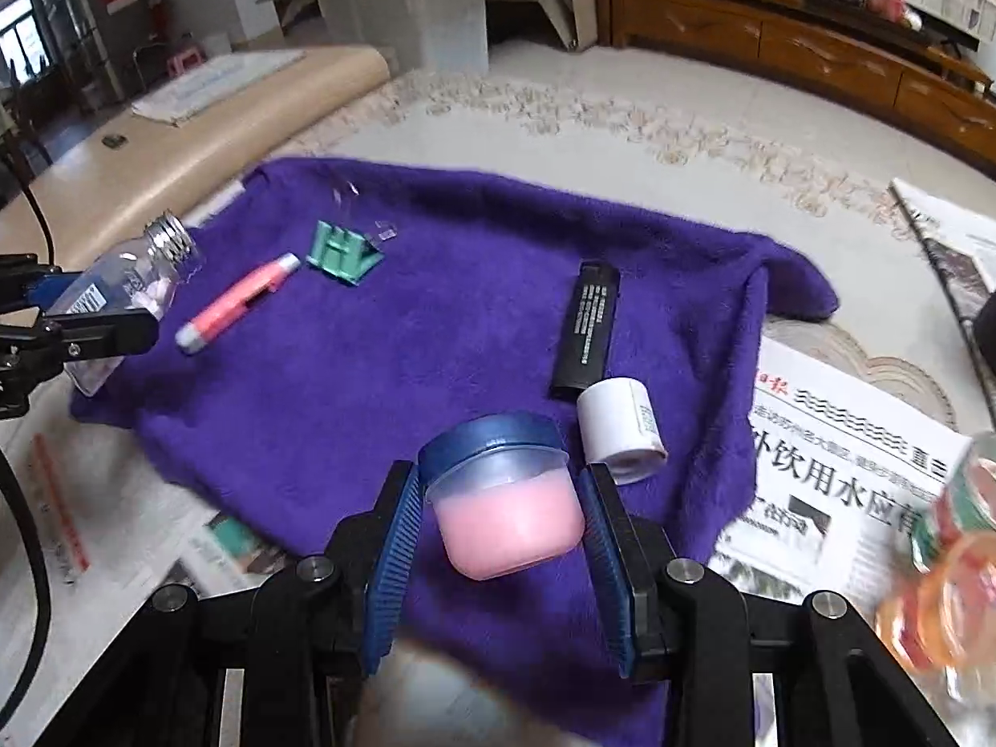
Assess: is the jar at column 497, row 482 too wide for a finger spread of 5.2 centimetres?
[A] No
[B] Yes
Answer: A
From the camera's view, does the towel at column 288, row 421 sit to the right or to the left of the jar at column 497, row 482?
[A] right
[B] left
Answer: B
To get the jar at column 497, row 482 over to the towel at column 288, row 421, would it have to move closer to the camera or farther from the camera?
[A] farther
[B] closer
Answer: A
